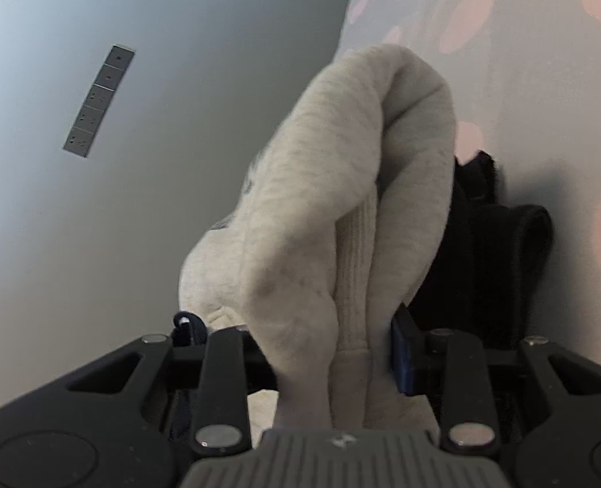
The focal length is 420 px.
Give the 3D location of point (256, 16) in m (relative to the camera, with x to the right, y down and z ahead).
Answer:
(-0.179, -0.829, 1.430)

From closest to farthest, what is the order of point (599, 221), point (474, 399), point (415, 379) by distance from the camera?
point (474, 399) → point (415, 379) → point (599, 221)

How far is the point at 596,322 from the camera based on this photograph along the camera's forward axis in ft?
0.52

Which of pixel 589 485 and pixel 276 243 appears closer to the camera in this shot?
pixel 589 485

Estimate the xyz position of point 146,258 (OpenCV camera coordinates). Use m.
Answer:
(-0.491, 0.052, 1.314)

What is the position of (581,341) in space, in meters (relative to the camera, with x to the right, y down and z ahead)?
(0.126, 0.047, 0.163)

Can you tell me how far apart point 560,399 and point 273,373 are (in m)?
0.06

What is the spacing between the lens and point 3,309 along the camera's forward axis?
1150 mm

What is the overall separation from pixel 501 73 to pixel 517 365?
0.26m

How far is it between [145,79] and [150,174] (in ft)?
1.08

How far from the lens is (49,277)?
1.21 metres

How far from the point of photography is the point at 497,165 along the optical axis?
254 millimetres

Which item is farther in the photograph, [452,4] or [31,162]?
[31,162]

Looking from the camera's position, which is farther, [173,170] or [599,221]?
[173,170]

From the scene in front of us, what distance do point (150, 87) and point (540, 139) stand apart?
4.456ft

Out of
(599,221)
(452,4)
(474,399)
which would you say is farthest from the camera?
(452,4)

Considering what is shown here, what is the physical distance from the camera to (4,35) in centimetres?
113.0

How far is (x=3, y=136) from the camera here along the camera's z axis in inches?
45.49

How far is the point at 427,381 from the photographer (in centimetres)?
8.9

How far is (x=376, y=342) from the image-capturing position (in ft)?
0.36

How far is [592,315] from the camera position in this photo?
0.533 ft

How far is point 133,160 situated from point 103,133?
14.2cm

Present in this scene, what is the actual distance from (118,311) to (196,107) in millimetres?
711
